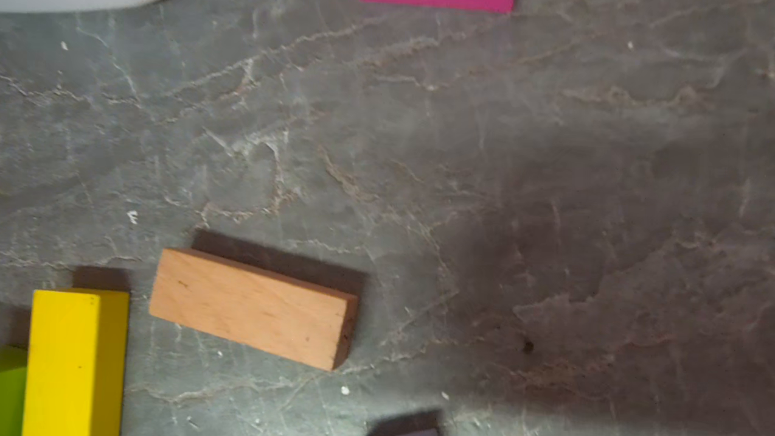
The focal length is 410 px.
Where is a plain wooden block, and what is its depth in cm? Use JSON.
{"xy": [287, 316], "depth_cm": 14.6}
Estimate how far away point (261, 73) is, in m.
0.167
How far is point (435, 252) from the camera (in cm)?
15.4
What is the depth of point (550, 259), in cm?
14.9
